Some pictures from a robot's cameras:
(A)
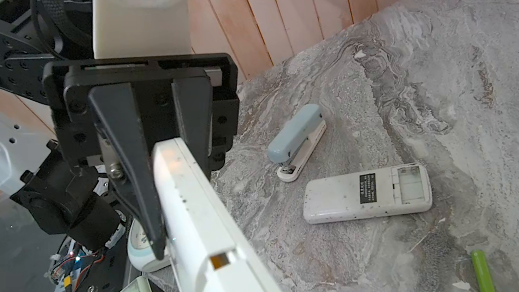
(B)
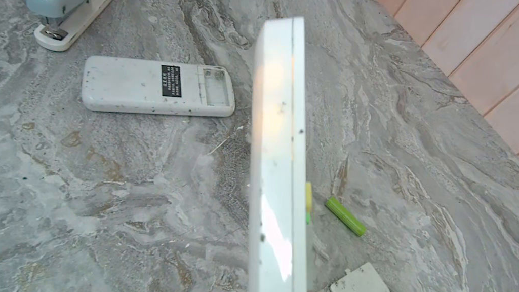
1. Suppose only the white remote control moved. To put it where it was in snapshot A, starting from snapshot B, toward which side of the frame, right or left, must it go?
Right
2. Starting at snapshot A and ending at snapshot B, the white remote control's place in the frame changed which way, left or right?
Left
